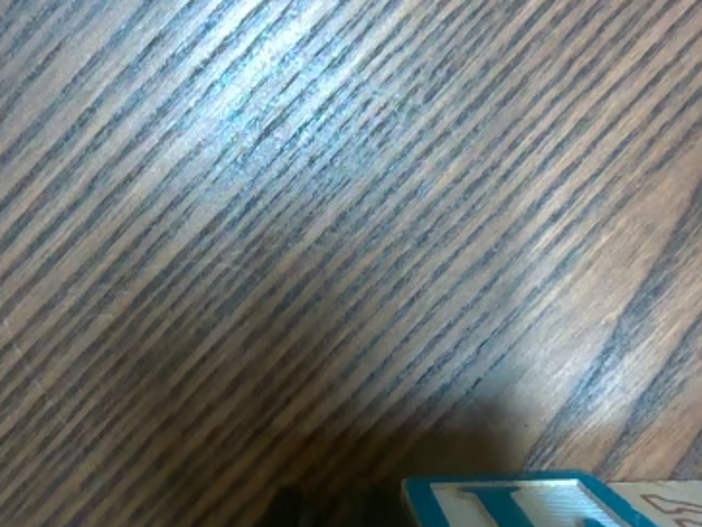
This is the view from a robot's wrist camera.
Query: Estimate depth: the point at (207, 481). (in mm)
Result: Maybe 94 millimetres.
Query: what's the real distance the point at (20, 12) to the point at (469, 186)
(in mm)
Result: I'd say 71 millimetres.
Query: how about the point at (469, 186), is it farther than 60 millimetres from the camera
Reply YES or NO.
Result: YES
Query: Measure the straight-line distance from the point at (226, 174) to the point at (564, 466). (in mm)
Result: ~69 millimetres
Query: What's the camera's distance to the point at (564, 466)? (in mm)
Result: 98 millimetres or so.
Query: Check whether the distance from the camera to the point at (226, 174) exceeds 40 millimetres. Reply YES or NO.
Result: YES
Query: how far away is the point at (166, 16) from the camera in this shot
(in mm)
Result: Its depth is about 92 millimetres.
